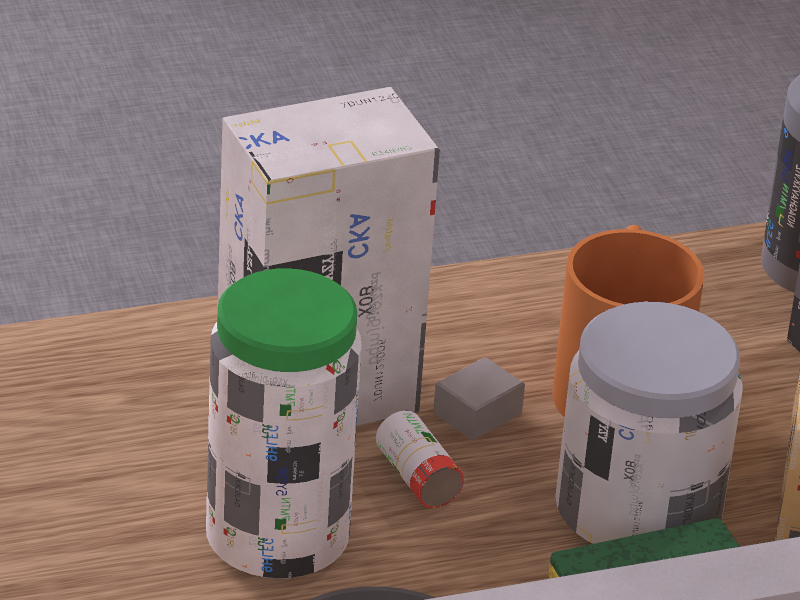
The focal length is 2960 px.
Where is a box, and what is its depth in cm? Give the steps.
Position in the image: (340, 221)
Edge pixels: (219, 252), (430, 257)
Size in the image = √((430 − 219)² + (257 − 252)²) = 211 px
Actual size ≈ 11.0 cm
Distance from the camera = focal length × actual size / size in the image = 2960 × 11.0 / 211 = 154.3 cm
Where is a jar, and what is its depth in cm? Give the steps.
Position in the image: (648, 422)
Edge pixels: (638, 533), (665, 303)
Size in the image = √((665 − 638)² + (533 − 303)²) = 232 px
Actual size ≈ 11.6 cm
Distance from the camera = focal length × actual size / size in the image = 2960 × 11.6 / 232 = 148.0 cm
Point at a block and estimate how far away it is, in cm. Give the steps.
Position in the image: (478, 398)
Edge pixels: (442, 418), (515, 377)
Size in the image = √((515 − 442)² + (418 − 377)²) = 84 px
Actual size ≈ 4.4 cm
Distance from the camera = focal length × actual size / size in the image = 2960 × 4.4 / 84 = 155.0 cm
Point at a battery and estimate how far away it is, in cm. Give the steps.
Position in the image: (419, 459)
Edge pixels: (388, 418), (451, 500)
Size in the image = √((451 − 388)² + (500 − 418)²) = 103 px
Actual size ≈ 5.5 cm
Distance from the camera = focal length × actual size / size in the image = 2960 × 5.5 / 103 = 158.1 cm
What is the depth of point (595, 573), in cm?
76.9
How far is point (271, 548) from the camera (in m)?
1.438
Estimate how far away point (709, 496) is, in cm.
147.0
